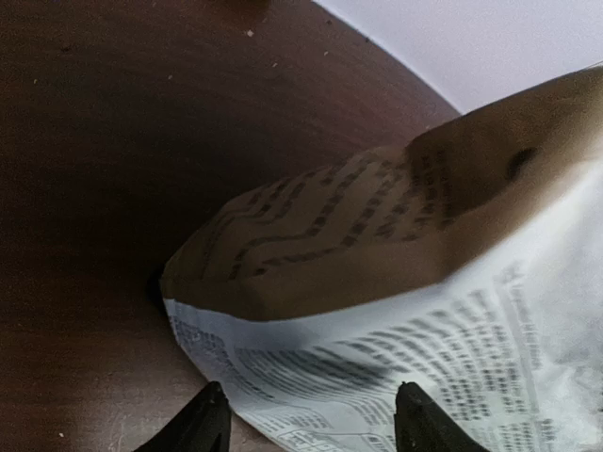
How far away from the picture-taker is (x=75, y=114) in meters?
0.198

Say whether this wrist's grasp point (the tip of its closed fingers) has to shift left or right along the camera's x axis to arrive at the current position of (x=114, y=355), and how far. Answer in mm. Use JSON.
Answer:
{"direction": "left", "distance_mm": 141}

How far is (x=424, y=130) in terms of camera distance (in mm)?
597

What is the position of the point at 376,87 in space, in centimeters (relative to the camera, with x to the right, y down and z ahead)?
(11.8, -26.2, 51.1)

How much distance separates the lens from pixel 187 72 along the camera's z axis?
0.903 ft

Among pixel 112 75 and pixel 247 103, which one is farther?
pixel 247 103

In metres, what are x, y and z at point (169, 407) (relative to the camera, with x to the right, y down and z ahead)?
(-0.107, 0.131, 0.202)

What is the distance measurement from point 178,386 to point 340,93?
41.9 centimetres

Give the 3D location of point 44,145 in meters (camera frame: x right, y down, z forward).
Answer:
(-0.204, -0.069, 0.178)

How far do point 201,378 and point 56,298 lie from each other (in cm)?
12.7

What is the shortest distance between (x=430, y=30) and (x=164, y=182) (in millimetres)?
635

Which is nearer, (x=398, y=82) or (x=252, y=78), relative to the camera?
(x=252, y=78)

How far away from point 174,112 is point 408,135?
42.2 centimetres

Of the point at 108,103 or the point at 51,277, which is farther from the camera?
the point at 108,103

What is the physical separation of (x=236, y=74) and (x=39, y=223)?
25.0cm

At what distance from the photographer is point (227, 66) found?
12.22 inches

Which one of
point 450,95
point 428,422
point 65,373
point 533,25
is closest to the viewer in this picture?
point 428,422

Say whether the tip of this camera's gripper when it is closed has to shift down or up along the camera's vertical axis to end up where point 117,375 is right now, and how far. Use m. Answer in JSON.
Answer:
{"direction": "down", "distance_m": 0.048}

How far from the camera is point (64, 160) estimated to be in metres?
0.189

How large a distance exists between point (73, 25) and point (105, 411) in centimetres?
33.6

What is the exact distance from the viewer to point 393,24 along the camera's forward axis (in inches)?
21.52

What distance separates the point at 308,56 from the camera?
40.8 centimetres

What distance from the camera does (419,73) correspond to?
0.695 m

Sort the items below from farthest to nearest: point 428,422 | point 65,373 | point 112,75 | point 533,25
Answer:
1. point 533,25
2. point 112,75
3. point 65,373
4. point 428,422

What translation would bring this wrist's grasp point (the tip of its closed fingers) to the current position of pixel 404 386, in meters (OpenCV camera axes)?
(0.028, -0.006, -0.005)

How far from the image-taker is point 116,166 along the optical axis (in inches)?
8.54

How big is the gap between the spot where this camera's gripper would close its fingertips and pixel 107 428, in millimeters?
185
